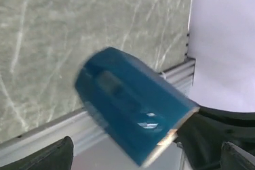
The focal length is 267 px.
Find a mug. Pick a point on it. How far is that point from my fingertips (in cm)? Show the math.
Where the fingertips would meet: at (146, 145), depth ≈ 14.9 cm
Mug: at (134, 104), depth ≈ 22.7 cm
Forward = object depth − fingertip depth = 22.7 − 14.9 = 7.8 cm
Right of the fingertips ≈ -1.3 cm
Down from the fingertips ≈ -2.6 cm
Distance = √(forward² + right² + down²) = √(7.8² + (-1.3)² + (-2.6)²) = 8.3 cm
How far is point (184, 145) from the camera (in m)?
0.29
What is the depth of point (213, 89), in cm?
84.6
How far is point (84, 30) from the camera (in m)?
0.45
